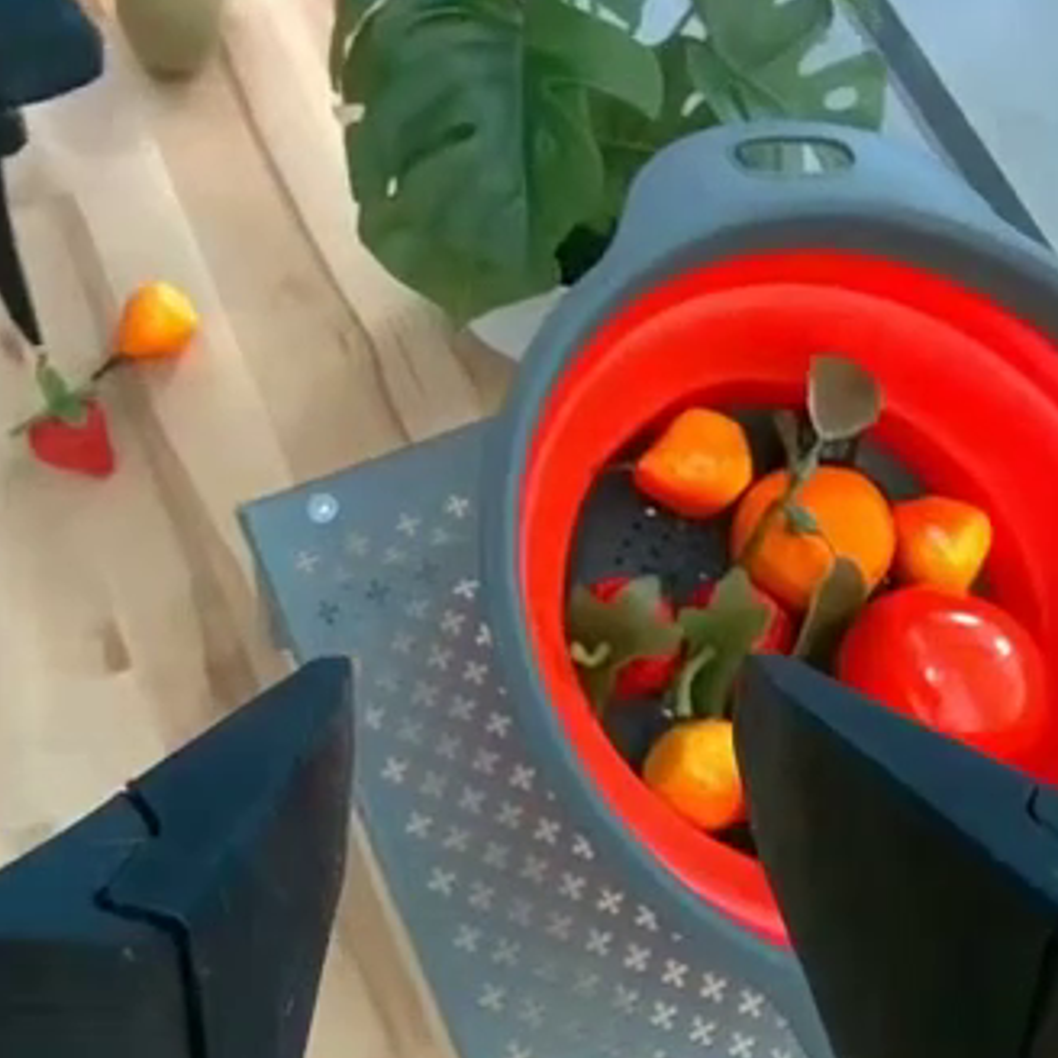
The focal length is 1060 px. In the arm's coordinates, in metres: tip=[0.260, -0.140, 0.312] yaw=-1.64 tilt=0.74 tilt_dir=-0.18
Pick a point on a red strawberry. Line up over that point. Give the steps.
Red strawberry: pixel (649, 672)
Spot straight below the gripper: (435, 859)
Offset right in the image ≈ 0.053 m
Offset up in the image ≈ 0.046 m
Image right, in the arm's axes = (cos(yaw), sin(yaw)) = (cos(-1.64), sin(-1.64)) = (-0.069, -0.998)
Image up, in the arm's axes = (-sin(yaw), cos(yaw)) = (0.998, -0.069)
Move = offset right × image right + offset up × image up = 0.053 × (-0.069, -0.998) + 0.046 × (0.998, -0.069) = (0.042, -0.056) m
New position = tip + move = (0.260, -0.140) + (0.042, -0.056) = (0.302, -0.196) m
Length of the move = √(0.042² + (-0.056)²) = 0.070 m
Already lined up (within 0.02 m)? 0.070 ≥ 0.02, so no
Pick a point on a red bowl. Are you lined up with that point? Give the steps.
Red bowl: pixel (1008, 430)
Spot straight below the gripper: (435, 859)
Offset right in the image ≈ 0.159 m
Offset up in the image ≈ 0.116 m
Image right, in the arm's axes = (cos(yaw), sin(yaw)) = (cos(-1.64), sin(-1.64)) = (-0.069, -0.998)
Image up, in the arm's axes = (-sin(yaw), cos(yaw)) = (0.998, -0.069)
Move = offset right × image right + offset up × image up = 0.159 × (-0.069, -0.998) + 0.116 × (0.998, -0.069) = (0.105, -0.167) m
New position = tip + move = (0.260, -0.140) + (0.105, -0.167) = (0.365, -0.307) m
Length of the move = √(0.105² + (-0.167)²) = 0.197 m
Lined up (within 0.02 m)? 0.197 ≥ 0.02, so no
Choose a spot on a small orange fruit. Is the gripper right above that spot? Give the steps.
Small orange fruit: pixel (943, 527)
Spot straight below the gripper: (435, 859)
Offset right in the image ≈ 0.143 m
Offset up in the image ≈ 0.091 m
Image right, in the arm's axes = (cos(yaw), sin(yaw)) = (cos(-1.64), sin(-1.64)) = (-0.069, -0.998)
Image up, in the arm's axes = (-sin(yaw), cos(yaw)) = (0.998, -0.069)
Move = offset right × image right + offset up × image up = 0.143 × (-0.069, -0.998) + 0.091 × (0.998, -0.069) = (0.081, -0.149) m
New position = tip + move = (0.260, -0.140) + (0.081, -0.149) = (0.341, -0.289) m
Length of the move = √(0.081² + (-0.149)²) = 0.170 m
Lined up (within 0.02 m)? 0.170 ≥ 0.02, so no
